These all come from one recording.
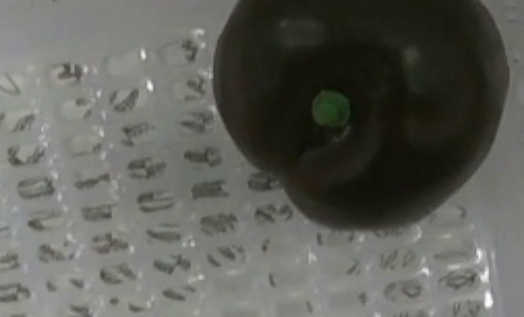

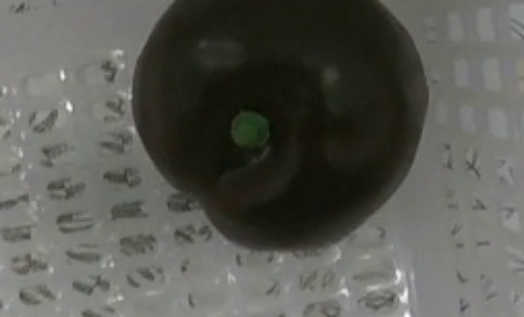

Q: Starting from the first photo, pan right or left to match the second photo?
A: Right
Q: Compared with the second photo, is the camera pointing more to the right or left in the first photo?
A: Left
